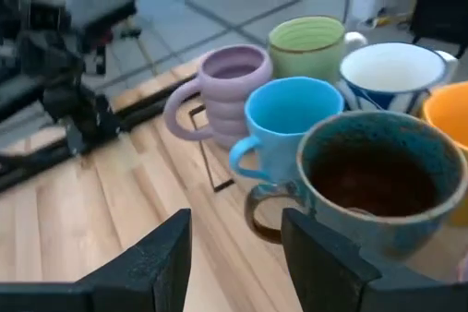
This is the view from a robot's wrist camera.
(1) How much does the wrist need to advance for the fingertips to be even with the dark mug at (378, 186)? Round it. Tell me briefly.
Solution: 14 cm forward.
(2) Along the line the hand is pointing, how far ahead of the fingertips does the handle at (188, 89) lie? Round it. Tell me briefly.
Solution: About 25 cm, forward only.
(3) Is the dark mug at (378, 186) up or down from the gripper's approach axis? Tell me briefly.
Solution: It's down.
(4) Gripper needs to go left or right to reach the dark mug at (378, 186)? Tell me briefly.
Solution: Should be right.
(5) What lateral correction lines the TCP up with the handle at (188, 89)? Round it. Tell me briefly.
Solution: Should be 4 cm to the left.
